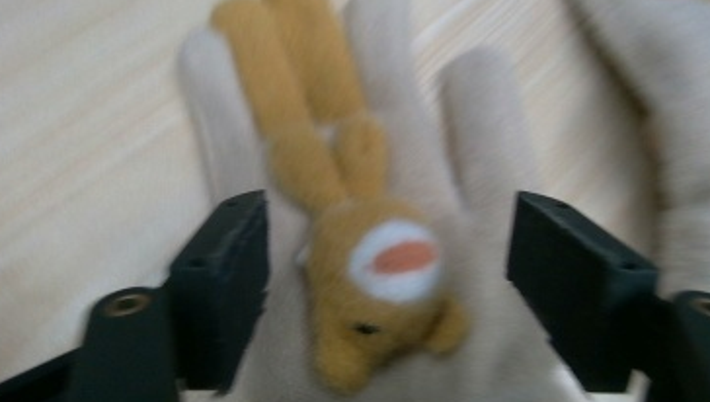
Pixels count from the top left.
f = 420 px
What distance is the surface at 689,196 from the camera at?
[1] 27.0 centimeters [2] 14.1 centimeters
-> [2] 14.1 centimeters
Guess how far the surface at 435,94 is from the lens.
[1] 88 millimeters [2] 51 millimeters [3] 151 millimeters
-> [3] 151 millimeters
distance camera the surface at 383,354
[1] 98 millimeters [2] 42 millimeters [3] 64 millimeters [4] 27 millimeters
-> [1] 98 millimeters
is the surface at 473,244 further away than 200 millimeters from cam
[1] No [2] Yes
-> [1] No
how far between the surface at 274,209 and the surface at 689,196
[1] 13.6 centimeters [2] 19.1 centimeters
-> [1] 13.6 centimeters
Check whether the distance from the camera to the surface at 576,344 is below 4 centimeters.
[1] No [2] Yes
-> [1] No
